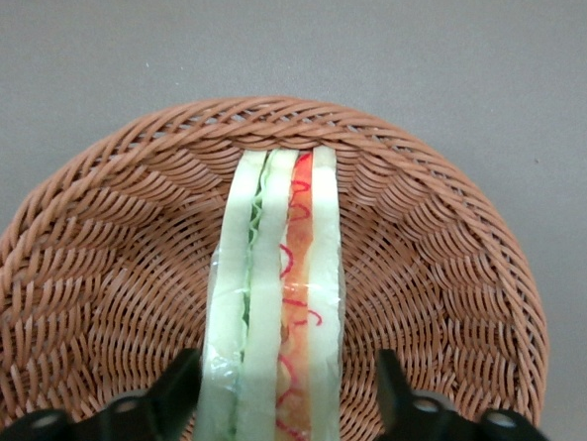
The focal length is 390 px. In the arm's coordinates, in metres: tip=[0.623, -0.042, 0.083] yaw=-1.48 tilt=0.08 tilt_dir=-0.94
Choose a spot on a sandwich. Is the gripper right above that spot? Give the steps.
Sandwich: at (278, 313)
Where the gripper would land: (290, 362)
Gap right in the image ≈ -0.005 m
Gap up in the image ≈ 0.027 m
Image right, in the arm's axes = (cos(yaw), sin(yaw)) = (cos(-1.48), sin(-1.48)) = (0.091, -0.996)
Image up, in the arm's axes = (-sin(yaw), cos(yaw)) = (0.996, 0.091)
Move = gap right × image right + gap up × image up = -0.005 × (0.091, -0.996) + 0.027 × (0.996, 0.091) = (0.026, 0.007) m
Goal = tip + move = (0.623, -0.042) + (0.026, 0.007) = (0.649, -0.035) m
Length of the move = √(0.026² + 0.007²) = 0.027 m
Lined up (within 0.02 m)? 0.027 ≥ 0.02, so no
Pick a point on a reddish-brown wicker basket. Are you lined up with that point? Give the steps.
Reddish-brown wicker basket: at (100, 275)
Where the gripper would land: (290, 362)
Gap right in the image ≈ -0.109 m
Gap up in the image ≈ 0.026 m
Image right, in the arm's axes = (cos(yaw), sin(yaw)) = (cos(-1.48), sin(-1.48)) = (0.091, -0.996)
Image up, in the arm's axes = (-sin(yaw), cos(yaw)) = (0.996, 0.091)
Move = gap right × image right + gap up × image up = -0.109 × (0.091, -0.996) + 0.026 × (0.996, 0.091) = (0.016, 0.111) m
Goal = tip + move = (0.623, -0.042) + (0.016, 0.111) = (0.639, 0.069) m
Length of the move = √(0.016² + 0.111²) = 0.112 m
Lined up (within 0.02 m)? 0.112 ≥ 0.02, so no
